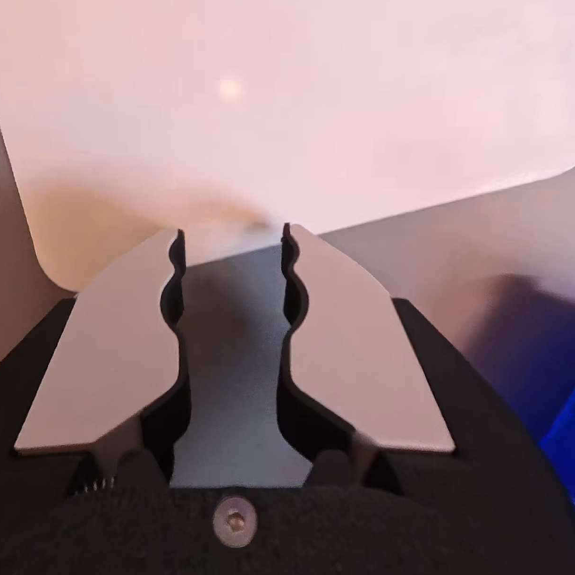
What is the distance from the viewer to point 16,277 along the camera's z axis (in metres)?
0.17

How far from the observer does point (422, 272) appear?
16.0cm

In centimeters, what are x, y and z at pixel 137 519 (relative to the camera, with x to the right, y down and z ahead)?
(-2.0, 3.0, 5.0)

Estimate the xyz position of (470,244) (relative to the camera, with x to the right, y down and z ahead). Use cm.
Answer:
(6.9, -1.9, 15.7)

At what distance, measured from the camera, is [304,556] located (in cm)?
5.0

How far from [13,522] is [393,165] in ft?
0.49

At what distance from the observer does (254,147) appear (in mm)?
150

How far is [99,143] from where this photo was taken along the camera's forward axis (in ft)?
0.49

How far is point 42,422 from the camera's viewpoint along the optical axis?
6.3cm

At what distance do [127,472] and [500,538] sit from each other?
5.3 cm

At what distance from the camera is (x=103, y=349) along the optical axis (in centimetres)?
7.6

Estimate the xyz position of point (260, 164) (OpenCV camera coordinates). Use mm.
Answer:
(-12, -52, 151)

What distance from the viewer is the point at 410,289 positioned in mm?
161

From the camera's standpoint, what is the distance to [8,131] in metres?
0.15
